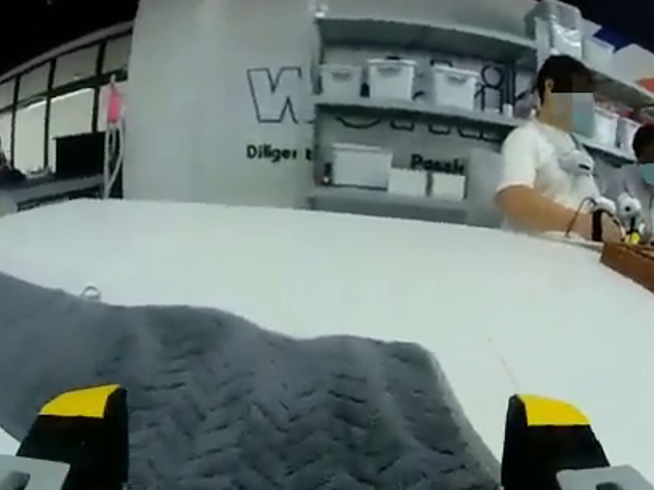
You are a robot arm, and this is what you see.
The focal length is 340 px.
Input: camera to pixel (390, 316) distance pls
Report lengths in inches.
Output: Estimated at 13.5 in.
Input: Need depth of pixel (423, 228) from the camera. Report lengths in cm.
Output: It's 84.4 cm away.
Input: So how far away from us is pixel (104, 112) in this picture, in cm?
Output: Approximately 307.7 cm.
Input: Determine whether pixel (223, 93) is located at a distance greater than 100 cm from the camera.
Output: Yes
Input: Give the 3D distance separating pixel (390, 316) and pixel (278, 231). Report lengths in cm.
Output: The distance is about 40.0 cm.
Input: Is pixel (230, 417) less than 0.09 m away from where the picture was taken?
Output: No
